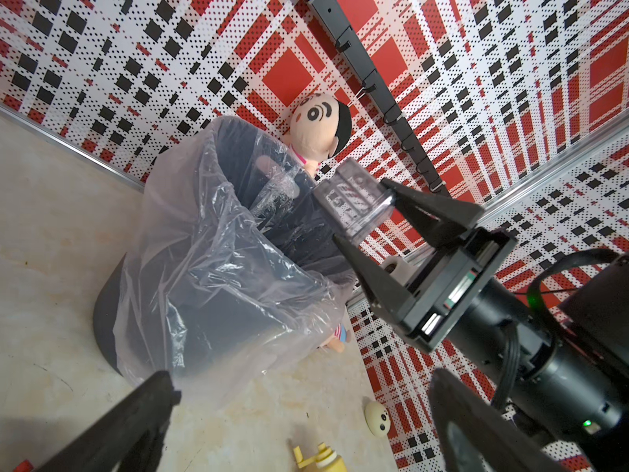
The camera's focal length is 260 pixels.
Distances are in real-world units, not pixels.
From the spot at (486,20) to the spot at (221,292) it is 0.63 meters.
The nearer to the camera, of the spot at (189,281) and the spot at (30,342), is the spot at (189,281).
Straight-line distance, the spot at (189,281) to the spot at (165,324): 0.04 meters.
